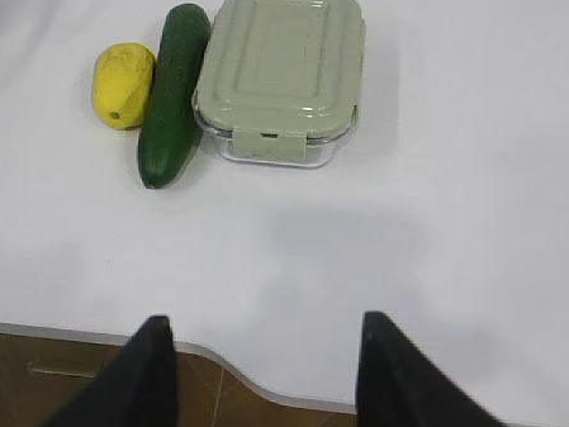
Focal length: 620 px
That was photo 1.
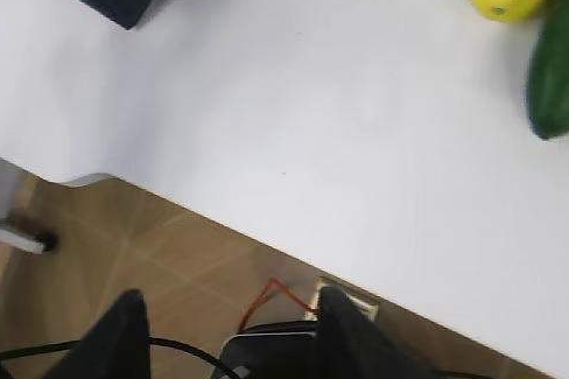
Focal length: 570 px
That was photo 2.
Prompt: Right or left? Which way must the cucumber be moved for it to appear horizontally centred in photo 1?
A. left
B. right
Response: B.

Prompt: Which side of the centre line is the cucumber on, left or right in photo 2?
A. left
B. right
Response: B.

